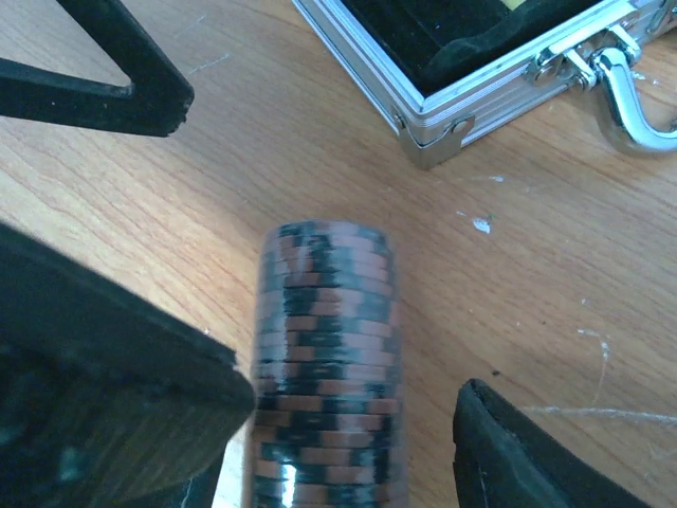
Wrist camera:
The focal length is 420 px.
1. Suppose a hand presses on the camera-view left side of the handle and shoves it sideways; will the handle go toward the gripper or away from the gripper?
Away from the gripper
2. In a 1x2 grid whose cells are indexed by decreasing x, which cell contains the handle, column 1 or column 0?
Column 0
